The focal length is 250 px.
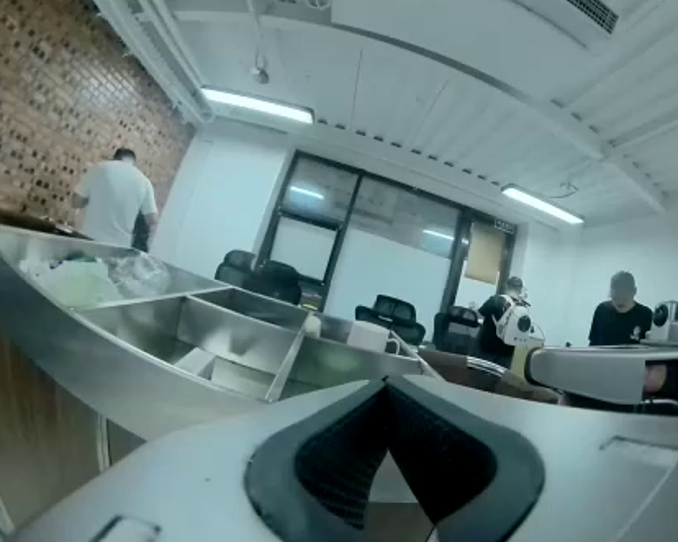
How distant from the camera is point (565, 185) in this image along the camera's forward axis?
1769 mm

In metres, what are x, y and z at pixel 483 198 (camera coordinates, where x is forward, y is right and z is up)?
(2.821, 1.908, 0.933)

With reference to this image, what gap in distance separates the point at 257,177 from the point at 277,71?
1.25 metres

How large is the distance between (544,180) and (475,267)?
1.48m

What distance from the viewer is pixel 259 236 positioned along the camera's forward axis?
2912 millimetres

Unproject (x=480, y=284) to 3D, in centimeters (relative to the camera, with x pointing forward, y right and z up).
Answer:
(314.7, 198.3, -22.2)

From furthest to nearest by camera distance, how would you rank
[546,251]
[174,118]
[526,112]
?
[546,251] > [174,118] > [526,112]

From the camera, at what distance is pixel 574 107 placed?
3.708 ft

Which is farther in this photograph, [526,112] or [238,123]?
[238,123]

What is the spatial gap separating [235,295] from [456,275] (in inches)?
123.56

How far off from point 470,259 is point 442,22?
9.568ft

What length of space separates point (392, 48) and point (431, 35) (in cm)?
37.9

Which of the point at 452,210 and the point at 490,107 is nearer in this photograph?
the point at 490,107

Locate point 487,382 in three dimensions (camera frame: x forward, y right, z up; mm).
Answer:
(563, 380, -307)

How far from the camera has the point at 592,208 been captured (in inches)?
87.82

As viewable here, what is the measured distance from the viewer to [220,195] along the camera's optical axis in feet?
9.31

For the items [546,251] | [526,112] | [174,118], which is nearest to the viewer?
[526,112]

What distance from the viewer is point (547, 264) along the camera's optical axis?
2.83 m

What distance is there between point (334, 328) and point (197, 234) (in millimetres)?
2856

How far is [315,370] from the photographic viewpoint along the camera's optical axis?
39.0 cm

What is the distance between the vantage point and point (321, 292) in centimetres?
307.1

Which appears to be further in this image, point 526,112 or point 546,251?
point 546,251

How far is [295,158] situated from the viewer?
10.270 feet
